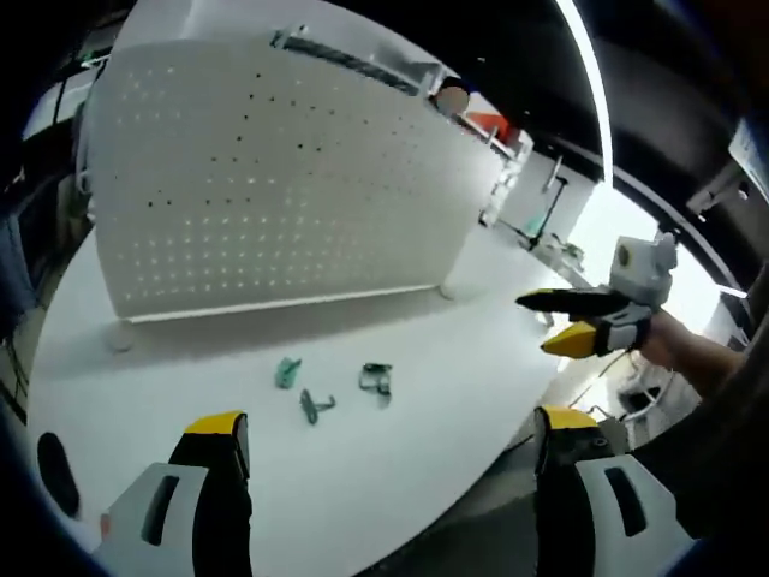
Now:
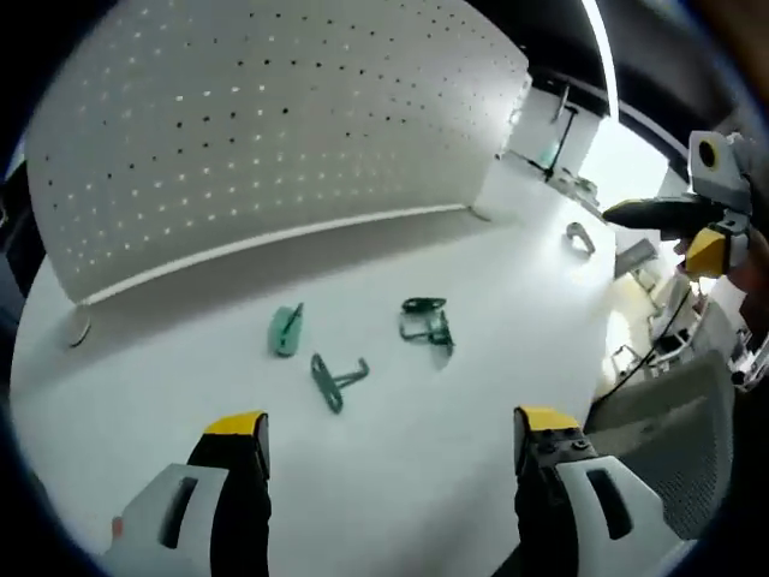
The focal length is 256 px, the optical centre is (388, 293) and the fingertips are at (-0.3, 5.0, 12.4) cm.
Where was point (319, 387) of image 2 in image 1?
[304, 409]
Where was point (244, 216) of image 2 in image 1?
[254, 281]
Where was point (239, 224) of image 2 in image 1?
[254, 288]
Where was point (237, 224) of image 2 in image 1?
[252, 288]
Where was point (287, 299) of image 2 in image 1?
[290, 352]
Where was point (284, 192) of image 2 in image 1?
[288, 268]
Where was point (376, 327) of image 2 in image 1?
[344, 378]
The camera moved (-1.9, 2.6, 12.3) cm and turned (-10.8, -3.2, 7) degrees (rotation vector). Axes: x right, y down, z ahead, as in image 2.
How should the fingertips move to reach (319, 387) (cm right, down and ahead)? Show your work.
Match in image 1: (304, 409)
Lens distortion: too large to triangulate
Depth: about 17.2 cm
Right of the camera: about -5.1 cm
Down from the camera: about 6.8 cm
From the fingertips = (right, down, depth) - fingertips = (-5.1, 6.8, 17.2) - (-0.3, 5.0, 12.4) = (-4.8, 1.8, 4.8) cm
Is that point where the fingertips would close? no
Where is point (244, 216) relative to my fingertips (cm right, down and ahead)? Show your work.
Match in image 1: (254, 281)
Lens distortion: too large to triangulate
Depth: about 23.6 cm
Right of the camera: about -15.6 cm
Down from the camera: about -8.3 cm
From the fingertips = (right, down, depth) - fingertips = (-15.6, -8.3, 23.6) - (-0.3, 5.0, 12.4) = (-15.3, -13.3, 11.2) cm
Is that point where the fingertips would close? no
